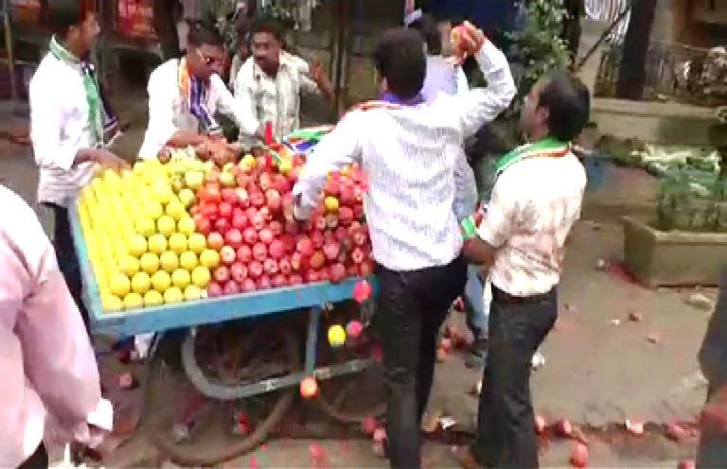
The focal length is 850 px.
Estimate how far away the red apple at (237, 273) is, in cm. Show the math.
Endpoints: (238, 261), (238, 282)
True size ≈ 8.7 cm
Size in the image = 282 - 261 = 21 px
Distance = focal length × true size / size in the image = 850 × 8.7 / 21 = 352.1 cm
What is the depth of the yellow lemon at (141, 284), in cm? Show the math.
Endpoints: (140, 271), (140, 294)
True size ≈ 8.7 cm
Size in the image = 294 - 271 = 23 px
Distance = focal length × true size / size in the image = 850 × 8.7 / 23 = 321.5 cm
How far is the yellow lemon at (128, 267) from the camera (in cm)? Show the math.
Endpoints: (129, 255), (129, 276)
True size ≈ 8.4 cm
Size in the image = 276 - 255 = 21 px
Distance = focal length × true size / size in the image = 850 × 8.4 / 21 = 340.0 cm
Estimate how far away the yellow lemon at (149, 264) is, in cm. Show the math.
Endpoints: (149, 252), (149, 274)
True size ≈ 8.5 cm
Size in the image = 274 - 252 = 22 px
Distance = focal length × true size / size in the image = 850 × 8.5 / 22 = 328.4 cm
